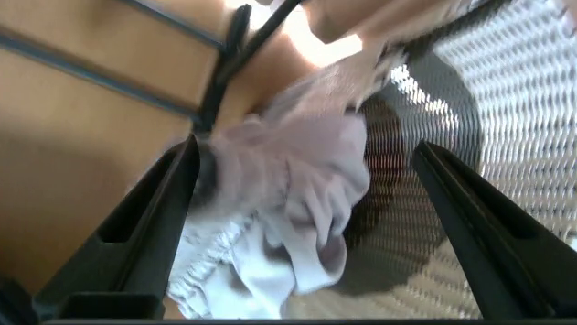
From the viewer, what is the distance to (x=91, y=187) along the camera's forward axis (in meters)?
0.492

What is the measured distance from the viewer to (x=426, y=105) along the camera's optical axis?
0.546 meters

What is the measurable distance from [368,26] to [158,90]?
400 millimetres

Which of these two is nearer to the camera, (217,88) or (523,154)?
(523,154)

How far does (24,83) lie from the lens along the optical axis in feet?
1.457

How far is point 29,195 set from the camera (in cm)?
45.5

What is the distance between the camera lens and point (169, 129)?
546mm

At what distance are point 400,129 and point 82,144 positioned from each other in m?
0.568

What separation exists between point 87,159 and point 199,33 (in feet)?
0.992

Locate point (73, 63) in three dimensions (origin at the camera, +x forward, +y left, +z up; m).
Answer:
(0.473, 0.346, 0.159)

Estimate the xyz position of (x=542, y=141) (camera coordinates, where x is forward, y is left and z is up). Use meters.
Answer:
(0.393, -0.337, 0.028)

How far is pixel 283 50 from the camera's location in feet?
2.125

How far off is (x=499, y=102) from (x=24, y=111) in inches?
28.68

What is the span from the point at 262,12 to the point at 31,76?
16.68 inches

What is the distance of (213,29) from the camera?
578 mm

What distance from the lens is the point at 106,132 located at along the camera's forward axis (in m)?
0.498

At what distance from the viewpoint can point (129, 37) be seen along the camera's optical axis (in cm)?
51.0

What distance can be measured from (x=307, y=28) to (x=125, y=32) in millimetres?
361

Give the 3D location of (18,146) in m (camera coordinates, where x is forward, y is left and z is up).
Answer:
(0.444, 0.410, 0.024)

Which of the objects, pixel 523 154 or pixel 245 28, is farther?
pixel 245 28
